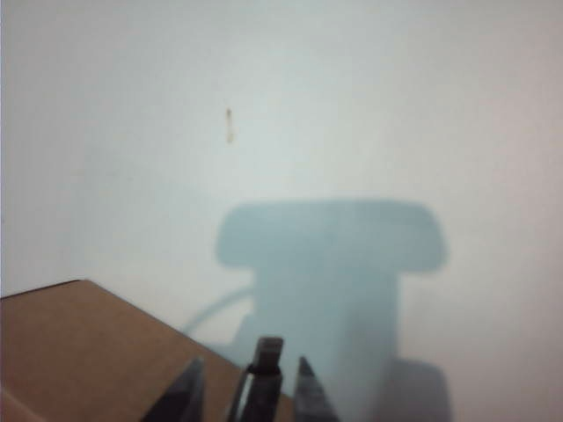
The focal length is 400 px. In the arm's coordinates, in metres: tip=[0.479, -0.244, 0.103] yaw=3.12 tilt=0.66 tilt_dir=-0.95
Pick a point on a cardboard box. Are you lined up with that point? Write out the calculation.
Cardboard box: pixel (86, 356)
Spot straight below the gripper: (250, 371)
Offset right in the image ~ -0.072 m
Offset up in the image ~ -0.013 m (measured in the arm's xy plane; from this camera angle, the point appears above the landing spot)
Image right, in the arm's axes = (cos(yaw), sin(yaw)) = (cos(3.12), sin(3.12)) = (-1.000, 0.022)
Image up, in the arm's axes = (-sin(yaw), cos(yaw)) = (-0.022, -1.000)
Move = offset right * image right + offset up * image up = -0.072 * (-1.000, 0.022) + (-0.013) * (-0.022, -1.000) = (0.072, 0.011) m
Goal = tip + move = (0.479, -0.244) + (0.072, 0.011) = (0.551, -0.233) m
Length of the move = sqrt(0.072**2 + 0.011**2) = 0.073 m
Lined up (within 0.02 m)? 0.073 >= 0.02, so no
